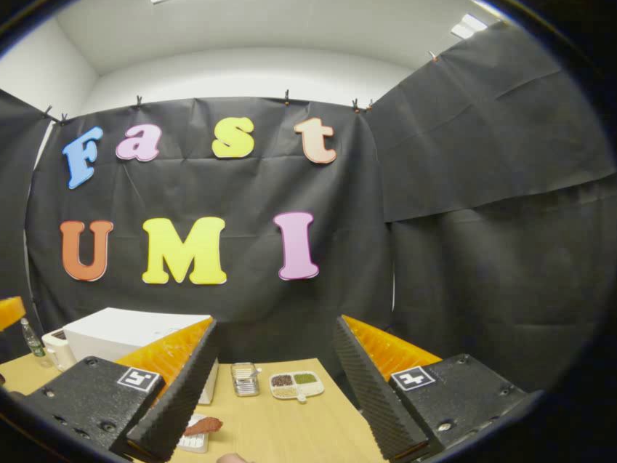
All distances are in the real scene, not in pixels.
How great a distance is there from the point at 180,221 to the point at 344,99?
1294 millimetres

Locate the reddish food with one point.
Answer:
(203, 425)

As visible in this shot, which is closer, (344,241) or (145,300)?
(145,300)

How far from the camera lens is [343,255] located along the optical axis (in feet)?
3.485

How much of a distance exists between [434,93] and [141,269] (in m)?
1.522

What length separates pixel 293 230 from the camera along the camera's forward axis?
99.7 centimetres

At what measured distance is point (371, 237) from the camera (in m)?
1.099

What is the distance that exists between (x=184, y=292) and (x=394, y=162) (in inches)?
46.13

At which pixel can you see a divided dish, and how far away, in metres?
(296, 385), 0.582 metres

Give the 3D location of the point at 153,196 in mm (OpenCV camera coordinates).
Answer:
(-657, -173, 832)

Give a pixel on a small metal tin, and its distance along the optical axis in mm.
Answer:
[244, 379], 556 mm

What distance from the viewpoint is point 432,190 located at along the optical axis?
84.4 cm

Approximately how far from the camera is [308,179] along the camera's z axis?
1.065 m

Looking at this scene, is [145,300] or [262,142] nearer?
[145,300]

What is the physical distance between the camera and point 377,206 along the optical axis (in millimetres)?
1132

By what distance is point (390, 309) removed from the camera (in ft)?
3.516

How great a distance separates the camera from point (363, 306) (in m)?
1.045

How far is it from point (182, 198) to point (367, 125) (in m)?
1.106

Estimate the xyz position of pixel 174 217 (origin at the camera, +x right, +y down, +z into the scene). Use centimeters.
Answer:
(-55.4, -6.5, 85.8)
